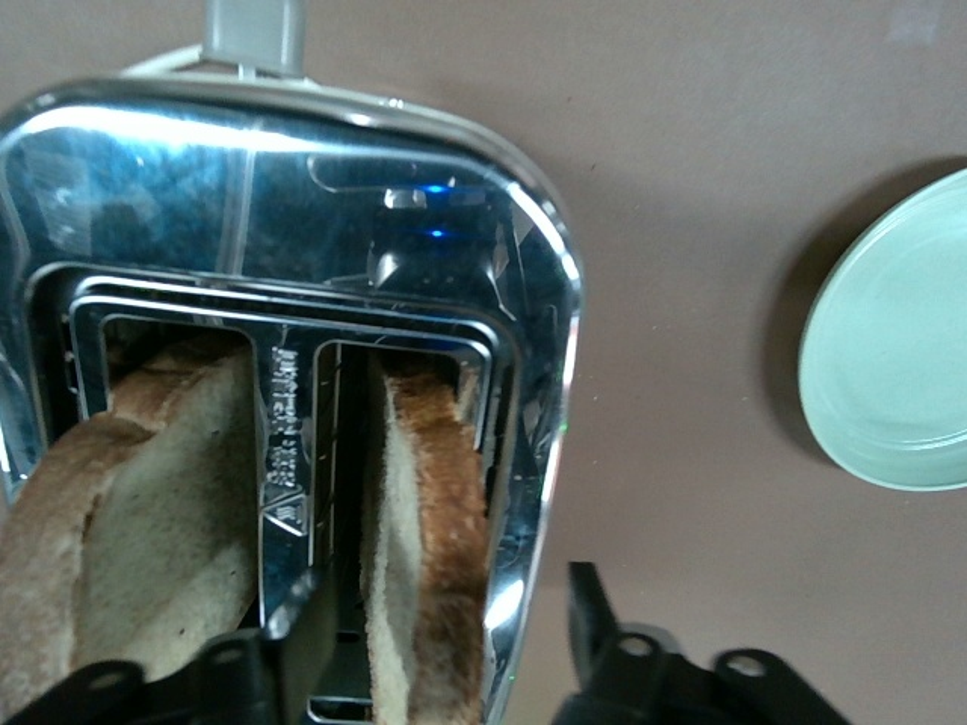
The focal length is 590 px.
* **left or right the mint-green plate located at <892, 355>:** Right.
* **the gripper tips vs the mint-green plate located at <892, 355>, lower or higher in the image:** Lower.
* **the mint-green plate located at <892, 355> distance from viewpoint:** 34.6 centimetres.
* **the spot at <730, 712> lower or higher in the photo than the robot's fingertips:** Lower.
